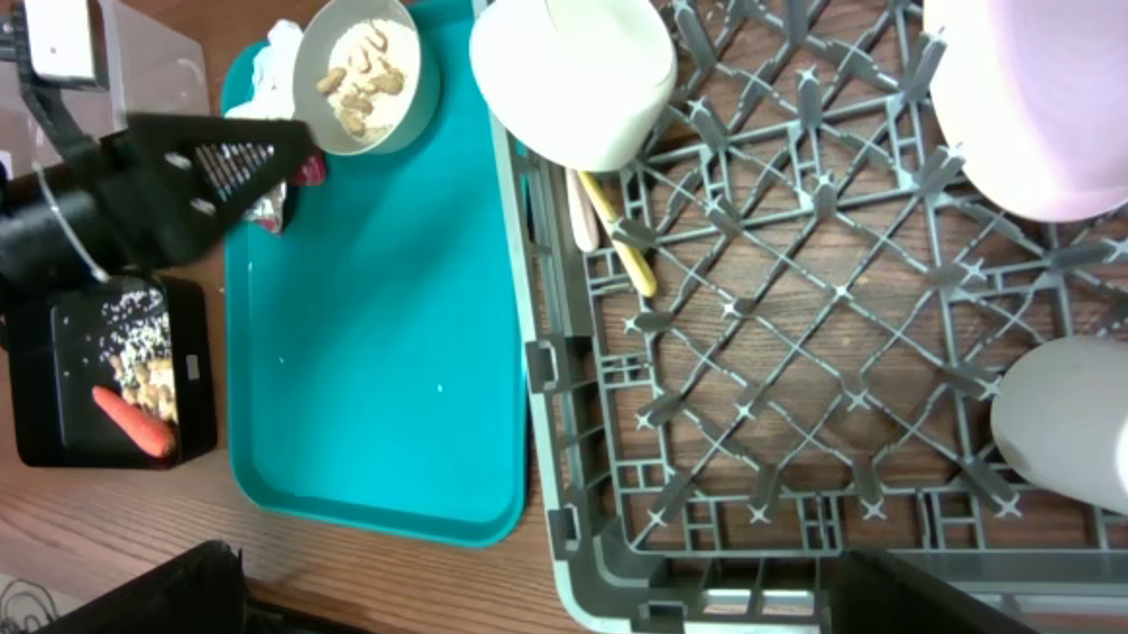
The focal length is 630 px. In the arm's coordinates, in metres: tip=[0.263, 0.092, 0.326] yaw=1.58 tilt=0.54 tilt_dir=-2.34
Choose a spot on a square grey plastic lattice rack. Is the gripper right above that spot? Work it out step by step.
Square grey plastic lattice rack: at (760, 404)
Spot straight below the gripper: (743, 374)
Gap right in the picture ≈ 0.011 m
Gap up in the picture ≈ -0.018 m
Picture right, in the arm's axes = (cos(yaw), sin(yaw)) = (cos(1.58), sin(1.58)) = (-0.009, 1.000)
Picture up, in the arm's axes = (-sin(yaw), cos(yaw)) = (-1.000, -0.009)
Move = gap right · picture right + gap up · picture up = 0.011 · (-0.009, 1.000) + (-0.018) · (-1.000, -0.009) = (0.018, 0.011) m
New position = tip + move = (0.263, 0.092) + (0.018, 0.011) = (0.281, 0.103) m
Length of the move = √(0.018² + 0.011²) = 0.021 m
Lined up (within 0.02 m)? 0.021 ≥ 0.02, so no
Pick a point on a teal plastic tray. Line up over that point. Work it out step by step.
Teal plastic tray: at (376, 379)
Spot straight below the gripper: (743, 374)
Gap right in the picture ≈ -0.291 m
Gap up in the picture ≈ -0.017 m
Picture right, in the arm's axes = (cos(yaw), sin(yaw)) = (cos(1.58), sin(1.58)) = (-0.009, 1.000)
Picture up, in the arm's axes = (-sin(yaw), cos(yaw)) = (-1.000, -0.009)
Move = gap right · picture right + gap up · picture up = -0.291 · (-0.009, 1.000) + (-0.017) · (-1.000, -0.009) = (0.020, -0.291) m
New position = tip + move = (0.263, 0.092) + (0.020, -0.291) = (0.283, -0.199) m
Length of the move = √(0.020² + (-0.291)²) = 0.292 m
Lined up already (within 0.02 m)? 0.292 ≥ 0.02, so no
